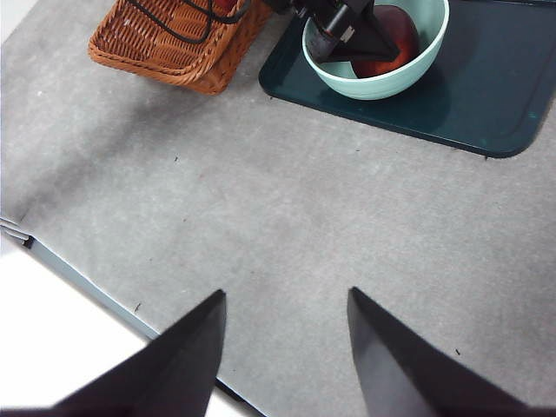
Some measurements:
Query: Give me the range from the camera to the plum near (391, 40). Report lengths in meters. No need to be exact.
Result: The camera is 0.32 m from the plum near (391, 40).
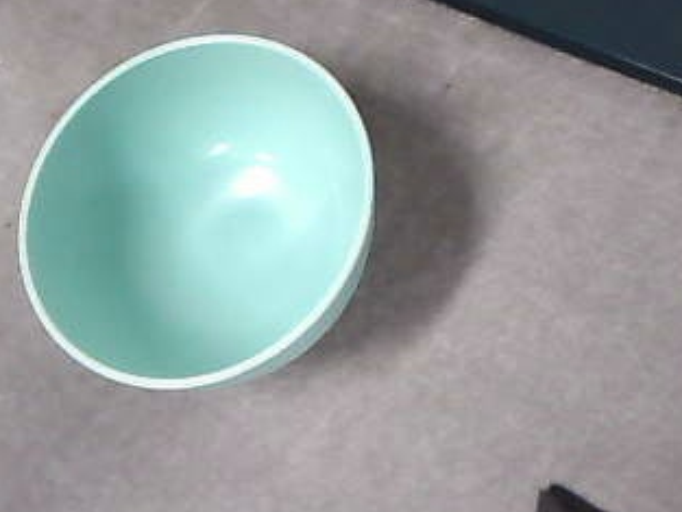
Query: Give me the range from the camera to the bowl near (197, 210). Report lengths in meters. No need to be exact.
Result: The camera is 0.36 m from the bowl near (197, 210).
